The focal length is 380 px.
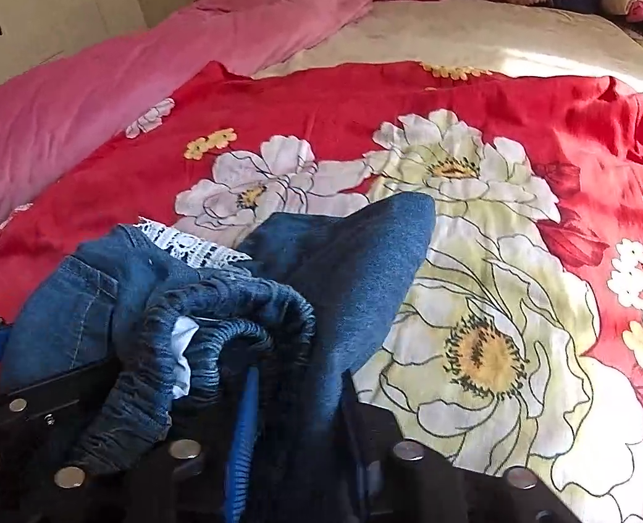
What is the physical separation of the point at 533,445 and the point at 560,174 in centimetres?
20.7

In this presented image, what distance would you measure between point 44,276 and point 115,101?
31.8 cm

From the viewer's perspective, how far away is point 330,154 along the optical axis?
29.6cm

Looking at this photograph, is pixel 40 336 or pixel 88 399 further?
pixel 40 336

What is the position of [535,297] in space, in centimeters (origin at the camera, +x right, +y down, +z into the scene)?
(11.3, 1.7, 17.6)

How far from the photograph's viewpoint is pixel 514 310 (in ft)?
0.57

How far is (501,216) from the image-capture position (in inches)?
8.65

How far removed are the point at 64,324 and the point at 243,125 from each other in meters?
0.25

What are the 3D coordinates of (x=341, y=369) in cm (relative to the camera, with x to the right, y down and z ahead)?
(0.7, 3.5, 11.8)

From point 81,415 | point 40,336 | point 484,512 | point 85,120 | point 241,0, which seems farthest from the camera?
point 241,0

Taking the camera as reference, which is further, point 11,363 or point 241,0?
point 241,0

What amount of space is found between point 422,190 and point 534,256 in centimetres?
8.7

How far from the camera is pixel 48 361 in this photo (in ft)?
0.39

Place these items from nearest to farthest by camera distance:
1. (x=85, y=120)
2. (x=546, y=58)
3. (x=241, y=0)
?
(x=85, y=120)
(x=546, y=58)
(x=241, y=0)

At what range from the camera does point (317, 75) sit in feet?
1.38

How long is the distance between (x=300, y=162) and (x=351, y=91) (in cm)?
13.7

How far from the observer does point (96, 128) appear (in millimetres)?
462

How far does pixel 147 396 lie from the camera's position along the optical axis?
103 millimetres

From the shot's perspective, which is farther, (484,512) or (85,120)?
(85,120)

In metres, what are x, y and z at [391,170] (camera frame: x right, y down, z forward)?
(0.051, -0.065, 0.266)

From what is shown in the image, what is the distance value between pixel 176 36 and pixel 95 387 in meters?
0.63

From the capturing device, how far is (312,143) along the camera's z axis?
30.7cm

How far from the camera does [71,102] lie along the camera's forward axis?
43.5cm
